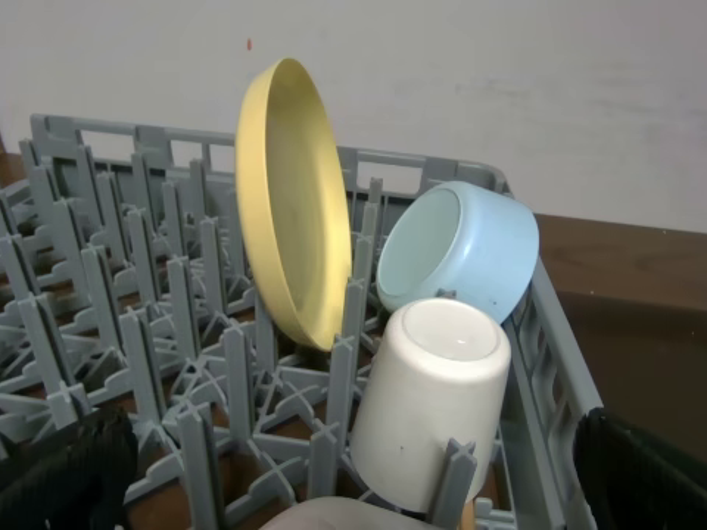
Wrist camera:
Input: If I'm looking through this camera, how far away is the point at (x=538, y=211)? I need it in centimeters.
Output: It's 60.6 cm away.
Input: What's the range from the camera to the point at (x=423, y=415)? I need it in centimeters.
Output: Roughly 21.2 cm from the viewpoint.
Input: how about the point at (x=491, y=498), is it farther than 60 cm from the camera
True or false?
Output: false
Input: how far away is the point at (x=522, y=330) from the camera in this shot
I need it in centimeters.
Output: Estimated at 29.0 cm.
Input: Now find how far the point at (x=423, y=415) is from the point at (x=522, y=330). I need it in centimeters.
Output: 10.9 cm
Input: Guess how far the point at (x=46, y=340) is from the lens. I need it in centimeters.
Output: Close to 25.1 cm.
